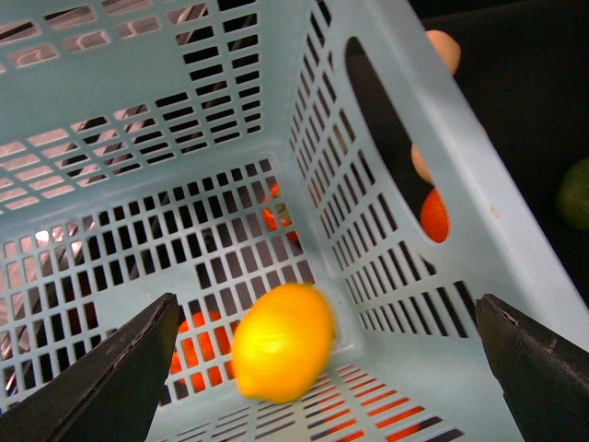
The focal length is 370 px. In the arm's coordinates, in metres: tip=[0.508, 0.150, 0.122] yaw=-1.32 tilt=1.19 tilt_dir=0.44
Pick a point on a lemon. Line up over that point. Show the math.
Lemon: pixel (282, 343)
Spot straight below the gripper: (410, 396)
Error right in the image ≈ -0.072 m
Error up in the image ≈ 0.034 m
Image right, in the arm's axes = (cos(yaw), sin(yaw)) = (cos(-1.32), sin(-1.32)) = (0.248, -0.969)
Image up, in the arm's axes = (-sin(yaw), cos(yaw)) = (0.969, 0.248)
Move = error right × image right + error up × image up = -0.072 × (0.248, -0.969) + 0.034 × (0.969, 0.248) = (0.015, 0.078) m
New position = tip + move = (0.508, 0.150) + (0.015, 0.078) = (0.523, 0.228) m
Distance to move = √(0.015² + 0.078²) = 0.079 m
Already lined up (within 0.02 m)? 0.079 ≥ 0.02, so no
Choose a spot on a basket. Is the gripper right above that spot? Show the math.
Basket: pixel (185, 138)
Spot straight below the gripper: (410, 396)
Error right in the image ≈ -0.139 m
Error up in the image ≈ 0.196 m
Image right, in the arm's axes = (cos(yaw), sin(yaw)) = (cos(-1.32), sin(-1.32)) = (0.248, -0.969)
Image up, in the arm's axes = (-sin(yaw), cos(yaw)) = (0.969, 0.248)
Move = error right × image right + error up × image up = -0.139 × (0.248, -0.969) + 0.196 × (0.969, 0.248) = (0.155, 0.183) m
New position = tip + move = (0.508, 0.150) + (0.155, 0.183) = (0.663, 0.333) m
Distance to move = √(0.155² + 0.183²) = 0.240 m
Lined up (within 0.02 m)? 0.240 ≥ 0.02, so no
